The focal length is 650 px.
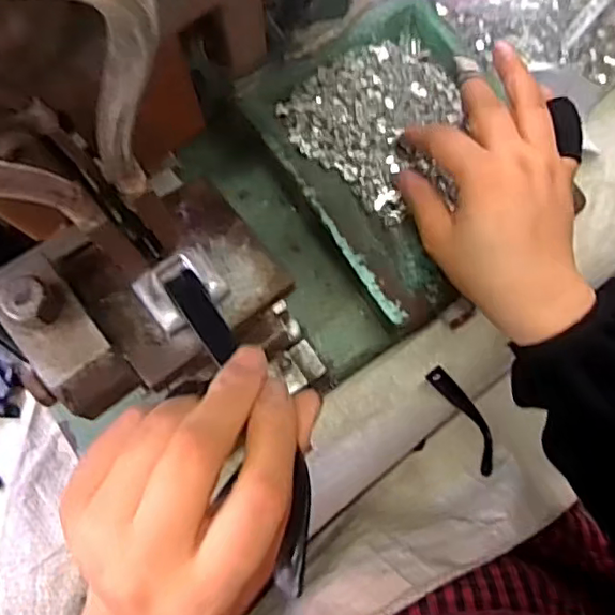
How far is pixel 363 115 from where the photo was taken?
1.474 feet

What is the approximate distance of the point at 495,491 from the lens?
1.703ft

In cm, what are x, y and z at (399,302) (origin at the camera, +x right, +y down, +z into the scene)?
(5.8, -0.3, 41.1)

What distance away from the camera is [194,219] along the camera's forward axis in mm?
304

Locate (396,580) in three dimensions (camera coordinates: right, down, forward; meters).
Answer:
(0.063, 0.191, 0.455)

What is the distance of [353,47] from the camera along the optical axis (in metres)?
0.461

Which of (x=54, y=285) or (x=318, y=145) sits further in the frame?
(x=318, y=145)

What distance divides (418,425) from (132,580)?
1.000 ft

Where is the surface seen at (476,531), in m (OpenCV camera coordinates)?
(0.126, 0.168, 0.485)

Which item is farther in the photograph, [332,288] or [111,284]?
[332,288]

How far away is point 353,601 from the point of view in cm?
44.9

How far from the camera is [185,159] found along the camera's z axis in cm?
47.4

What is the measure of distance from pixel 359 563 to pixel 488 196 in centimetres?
28.8

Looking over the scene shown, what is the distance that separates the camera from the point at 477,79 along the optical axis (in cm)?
40.8

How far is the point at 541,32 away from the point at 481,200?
0.733 ft

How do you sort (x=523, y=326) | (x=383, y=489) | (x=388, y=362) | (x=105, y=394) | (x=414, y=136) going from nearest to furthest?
(x=105, y=394)
(x=523, y=326)
(x=414, y=136)
(x=388, y=362)
(x=383, y=489)

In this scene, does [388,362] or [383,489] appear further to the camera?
[383,489]

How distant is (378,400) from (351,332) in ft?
0.208

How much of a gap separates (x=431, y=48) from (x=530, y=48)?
93mm

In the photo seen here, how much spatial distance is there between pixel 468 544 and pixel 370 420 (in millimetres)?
117

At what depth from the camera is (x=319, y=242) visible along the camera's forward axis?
453 mm

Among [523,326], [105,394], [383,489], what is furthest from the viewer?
[383,489]

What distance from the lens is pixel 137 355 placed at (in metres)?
0.284
